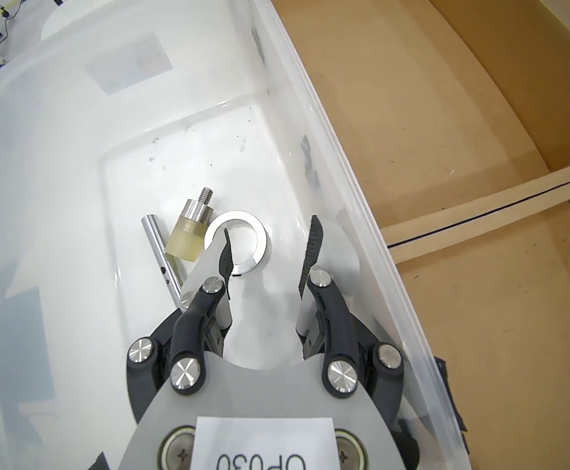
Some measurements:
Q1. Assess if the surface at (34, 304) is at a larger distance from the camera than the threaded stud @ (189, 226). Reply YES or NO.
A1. YES

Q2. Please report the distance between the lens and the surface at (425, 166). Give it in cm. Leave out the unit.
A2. 17.3

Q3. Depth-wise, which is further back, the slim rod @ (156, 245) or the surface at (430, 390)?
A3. slim rod @ (156, 245)

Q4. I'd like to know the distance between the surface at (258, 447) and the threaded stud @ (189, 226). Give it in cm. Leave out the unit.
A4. 14.4

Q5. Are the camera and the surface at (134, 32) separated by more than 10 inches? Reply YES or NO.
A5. NO

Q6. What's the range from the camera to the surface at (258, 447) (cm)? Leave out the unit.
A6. 4.6

